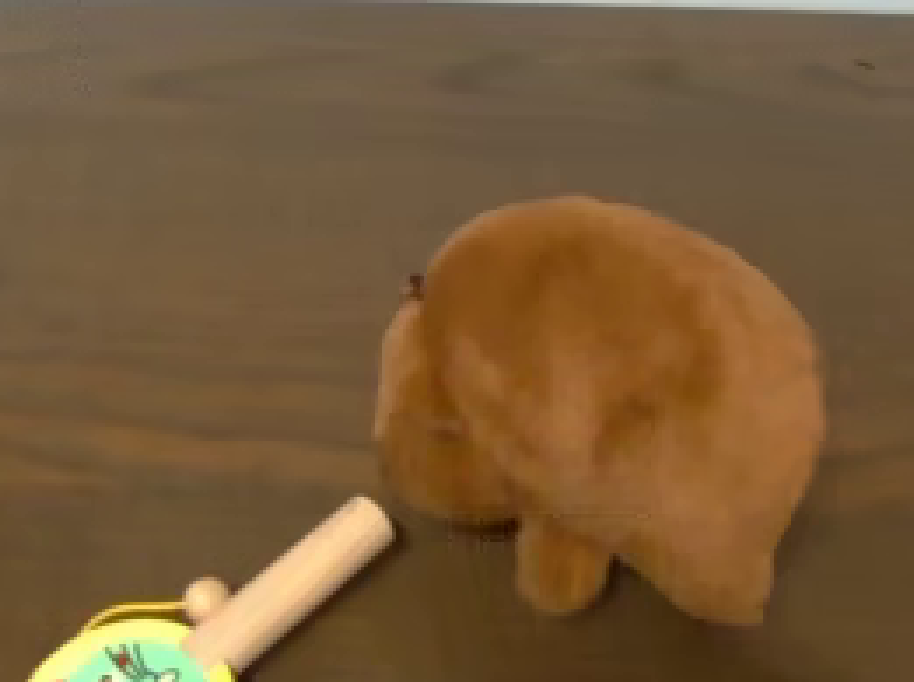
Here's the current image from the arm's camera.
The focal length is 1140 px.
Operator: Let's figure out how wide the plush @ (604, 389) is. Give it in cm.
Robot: 10.6 cm
